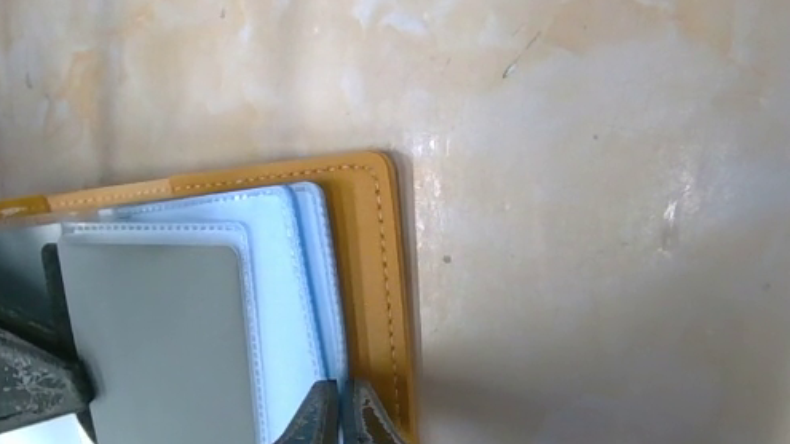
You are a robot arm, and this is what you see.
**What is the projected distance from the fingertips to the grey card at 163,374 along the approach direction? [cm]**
1.4

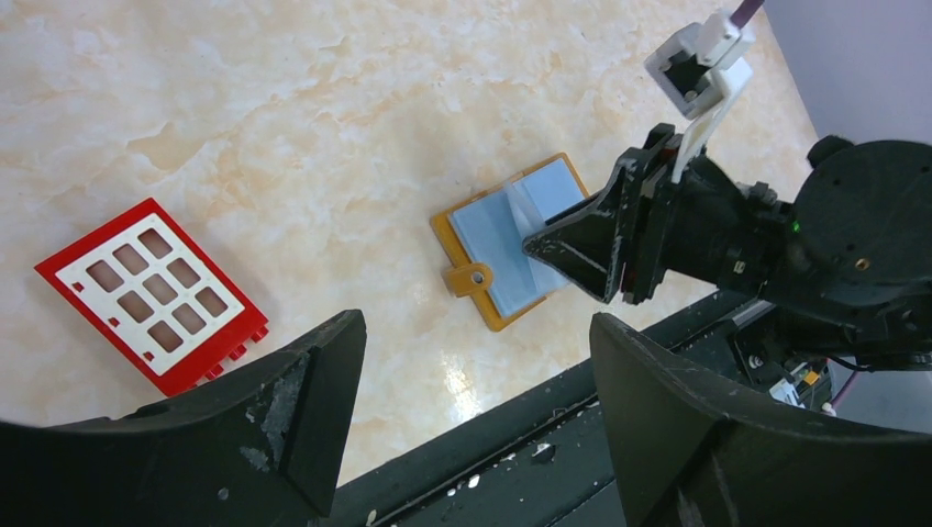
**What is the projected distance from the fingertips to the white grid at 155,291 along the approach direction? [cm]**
7.1

